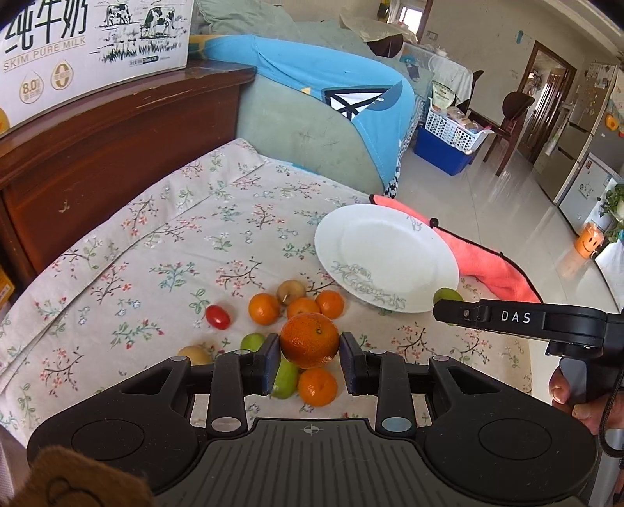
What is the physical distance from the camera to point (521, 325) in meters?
0.13

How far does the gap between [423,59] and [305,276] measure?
2.50 m

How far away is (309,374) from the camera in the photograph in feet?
0.76

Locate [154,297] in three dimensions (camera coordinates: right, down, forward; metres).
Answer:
(-0.168, 0.030, 0.276)

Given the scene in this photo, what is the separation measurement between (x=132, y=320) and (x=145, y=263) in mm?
82

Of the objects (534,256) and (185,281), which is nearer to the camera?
(185,281)

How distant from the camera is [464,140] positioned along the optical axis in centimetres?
151.4

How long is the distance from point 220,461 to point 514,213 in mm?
2161

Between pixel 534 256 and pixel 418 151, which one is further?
pixel 418 151

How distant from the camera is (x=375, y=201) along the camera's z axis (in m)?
0.47

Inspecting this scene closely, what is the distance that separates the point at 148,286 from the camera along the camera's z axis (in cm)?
28.4

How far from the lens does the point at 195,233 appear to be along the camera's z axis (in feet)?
1.18

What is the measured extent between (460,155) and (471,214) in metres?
0.49

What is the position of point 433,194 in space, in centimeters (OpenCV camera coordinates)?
(64.0, -39.8, 141.9)

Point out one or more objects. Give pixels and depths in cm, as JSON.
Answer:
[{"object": "bench", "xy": [163, 249], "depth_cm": 32.6}, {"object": "dark wooden cabinet", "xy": [97, 148], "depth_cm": 24.2}]

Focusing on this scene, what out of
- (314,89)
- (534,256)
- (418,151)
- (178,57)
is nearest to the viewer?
(178,57)

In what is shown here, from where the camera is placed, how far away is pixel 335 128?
19.14 inches

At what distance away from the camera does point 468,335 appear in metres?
0.34
